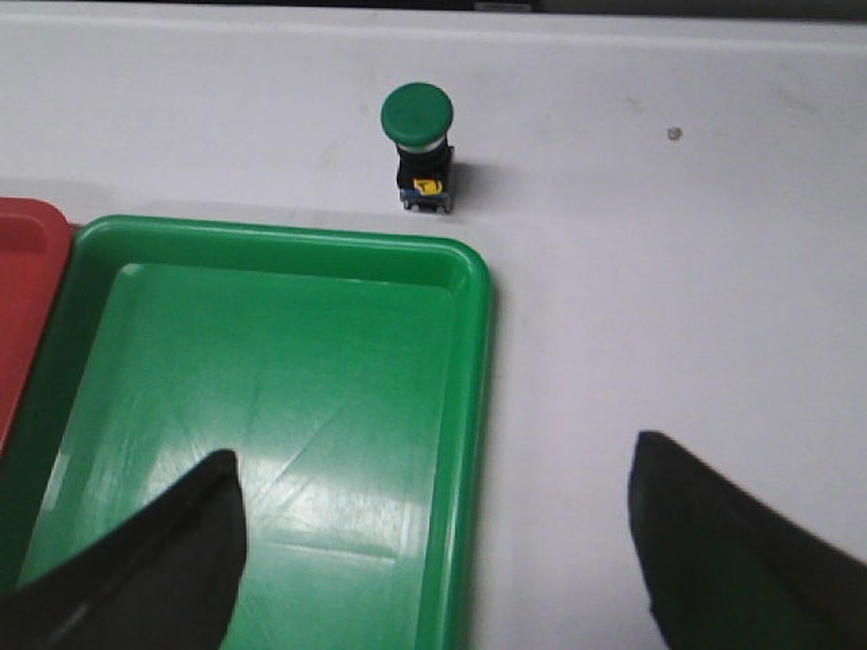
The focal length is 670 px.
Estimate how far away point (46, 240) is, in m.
0.392
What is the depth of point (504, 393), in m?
0.364
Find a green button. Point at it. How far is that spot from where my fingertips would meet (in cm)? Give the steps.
Where the fingertips would meet: at (446, 492), depth ≈ 11.7 cm
Green button: at (416, 115), depth ≈ 34.4 cm
Forward = object depth − fingertip depth = 34.4 − 11.7 = 22.7 cm
Right of the fingertips ≈ -1.0 cm
Down from the fingertips ≈ -13.2 cm
Total distance = √(forward² + right² + down²) = √(22.7² + (-1.0)² + (-13.2)²) = 26.3 cm
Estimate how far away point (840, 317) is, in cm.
36.5
